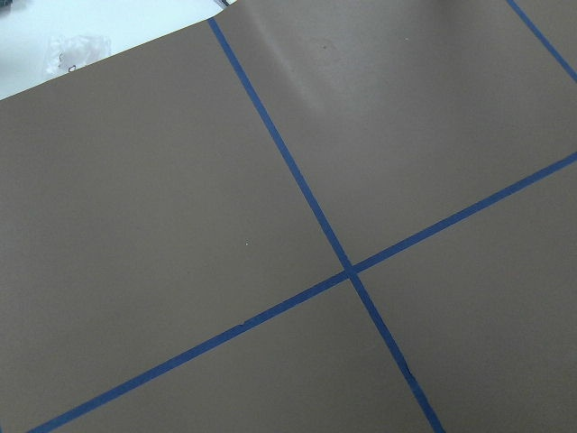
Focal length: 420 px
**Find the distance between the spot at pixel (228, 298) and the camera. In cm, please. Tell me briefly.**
The camera is separated from the spot at pixel (228, 298) by 46.9cm.

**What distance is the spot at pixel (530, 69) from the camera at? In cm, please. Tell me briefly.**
From the lens, the spot at pixel (530, 69) is about 56.2cm away.

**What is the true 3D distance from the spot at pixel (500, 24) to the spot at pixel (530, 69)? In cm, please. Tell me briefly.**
The straight-line distance between the spot at pixel (500, 24) and the spot at pixel (530, 69) is 7.9cm.

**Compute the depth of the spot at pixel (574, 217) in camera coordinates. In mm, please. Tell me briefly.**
Along the camera's viewing axis, the spot at pixel (574, 217) is 498mm out.

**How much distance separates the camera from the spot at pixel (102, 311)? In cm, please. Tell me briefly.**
The spot at pixel (102, 311) lies at roughly 46.4cm from the camera.

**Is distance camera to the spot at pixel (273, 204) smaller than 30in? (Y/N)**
Y

